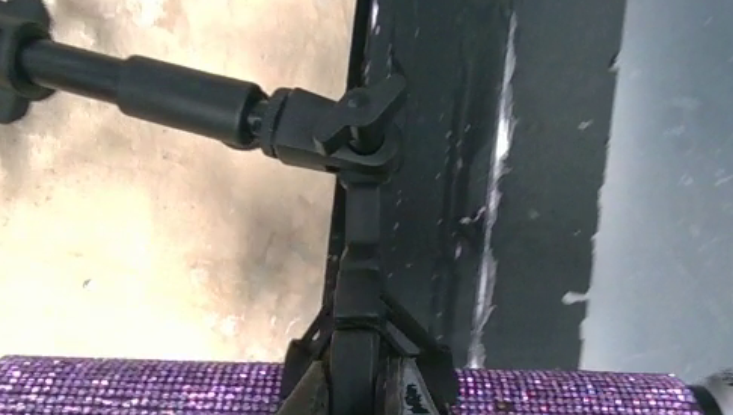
Give me the direct distance from the surface at (x=564, y=406) to the point at (x=506, y=121). (in cm)
Answer: About 15.9 centimetres.
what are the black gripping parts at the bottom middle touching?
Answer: they look to be touching a long rod covered in sparkly purple beads or rhinestones.
Is the distance from the camera to the surface at (x=23, y=376) smaller than the distance from the camera to the point at (x=506, y=121)? (yes/no)
Answer: yes
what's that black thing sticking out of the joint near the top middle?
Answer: it's a wing-shaped tightening knob.
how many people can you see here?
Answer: none
